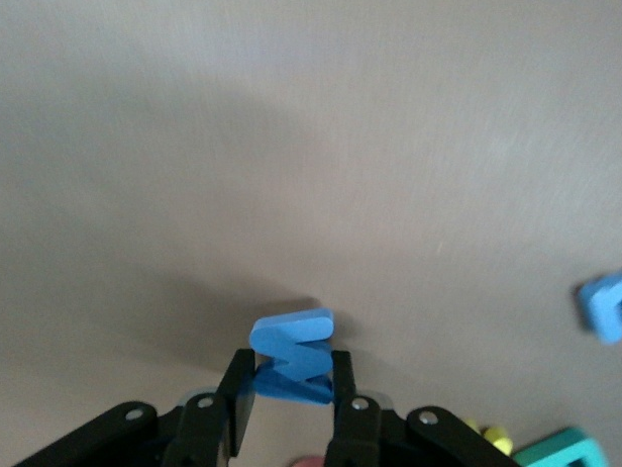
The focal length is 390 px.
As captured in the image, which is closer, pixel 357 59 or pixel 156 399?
pixel 357 59

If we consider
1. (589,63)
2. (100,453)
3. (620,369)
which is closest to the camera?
(100,453)

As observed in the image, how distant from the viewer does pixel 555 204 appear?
15.0 cm

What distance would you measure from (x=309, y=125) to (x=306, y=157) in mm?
12

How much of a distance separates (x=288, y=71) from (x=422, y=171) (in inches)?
2.45

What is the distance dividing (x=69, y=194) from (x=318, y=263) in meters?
0.103

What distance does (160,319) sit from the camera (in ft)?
0.549

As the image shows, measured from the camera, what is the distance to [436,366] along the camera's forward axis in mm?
167

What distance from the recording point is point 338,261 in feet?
0.520

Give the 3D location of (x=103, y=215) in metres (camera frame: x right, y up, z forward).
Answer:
(-0.083, 0.007, 0.158)

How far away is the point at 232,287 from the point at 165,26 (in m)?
0.101

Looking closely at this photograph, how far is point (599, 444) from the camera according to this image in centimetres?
17.3

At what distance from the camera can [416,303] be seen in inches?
6.34

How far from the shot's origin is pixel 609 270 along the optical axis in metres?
0.155

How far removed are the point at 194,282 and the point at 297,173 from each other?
6.2cm

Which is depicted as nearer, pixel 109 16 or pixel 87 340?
pixel 109 16

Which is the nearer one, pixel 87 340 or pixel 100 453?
pixel 100 453

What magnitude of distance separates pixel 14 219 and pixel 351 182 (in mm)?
137

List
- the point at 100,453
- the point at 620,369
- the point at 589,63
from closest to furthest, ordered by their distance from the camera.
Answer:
1. the point at 100,453
2. the point at 589,63
3. the point at 620,369

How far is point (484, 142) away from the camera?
5.73 inches

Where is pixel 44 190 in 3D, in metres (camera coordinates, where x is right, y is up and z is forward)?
(-0.106, 0.017, 0.157)

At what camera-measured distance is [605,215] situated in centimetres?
15.0

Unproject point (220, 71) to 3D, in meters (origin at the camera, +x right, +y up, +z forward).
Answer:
(-0.033, 0.059, 0.144)
